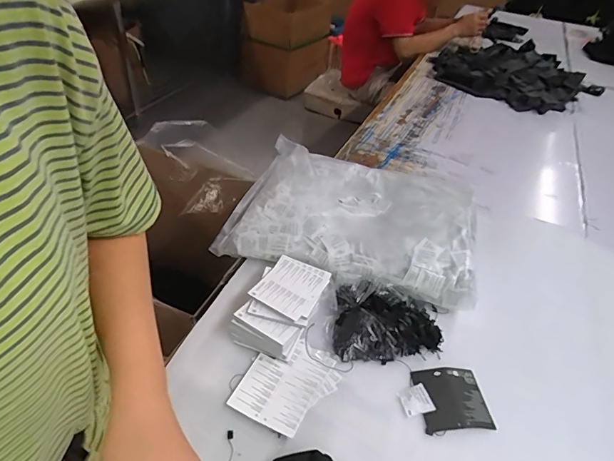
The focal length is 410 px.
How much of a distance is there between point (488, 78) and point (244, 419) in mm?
1568

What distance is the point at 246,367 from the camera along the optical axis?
599 mm

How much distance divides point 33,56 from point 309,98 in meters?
2.11

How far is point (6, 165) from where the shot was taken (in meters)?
0.20

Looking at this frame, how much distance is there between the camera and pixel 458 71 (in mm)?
1641

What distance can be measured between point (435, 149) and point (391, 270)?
0.64 metres

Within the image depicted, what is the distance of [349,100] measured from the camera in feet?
7.08

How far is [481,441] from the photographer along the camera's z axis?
0.55 m

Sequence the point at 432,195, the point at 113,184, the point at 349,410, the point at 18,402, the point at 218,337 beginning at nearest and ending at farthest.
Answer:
the point at 18,402 < the point at 113,184 < the point at 349,410 < the point at 218,337 < the point at 432,195

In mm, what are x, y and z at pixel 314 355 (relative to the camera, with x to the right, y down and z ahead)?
(12, 189, 620)

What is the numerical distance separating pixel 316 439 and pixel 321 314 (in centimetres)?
19.4

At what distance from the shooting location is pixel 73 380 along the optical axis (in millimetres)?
284

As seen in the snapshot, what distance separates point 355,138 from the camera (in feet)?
3.92

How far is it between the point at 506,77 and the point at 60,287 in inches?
69.52

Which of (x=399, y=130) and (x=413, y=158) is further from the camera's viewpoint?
(x=399, y=130)

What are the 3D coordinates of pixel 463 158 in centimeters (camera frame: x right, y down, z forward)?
(45.2, -20.9, 119.7)

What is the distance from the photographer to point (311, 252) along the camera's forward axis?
0.72 metres

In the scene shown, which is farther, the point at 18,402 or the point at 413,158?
the point at 413,158

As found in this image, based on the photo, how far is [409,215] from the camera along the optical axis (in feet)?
2.67

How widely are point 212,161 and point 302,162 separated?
0.48 m

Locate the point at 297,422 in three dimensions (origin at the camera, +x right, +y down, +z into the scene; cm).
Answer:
(-1.2, 24.9, 53.5)

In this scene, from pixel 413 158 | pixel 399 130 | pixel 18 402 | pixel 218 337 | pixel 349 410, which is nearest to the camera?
pixel 18 402

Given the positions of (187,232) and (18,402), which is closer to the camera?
(18,402)
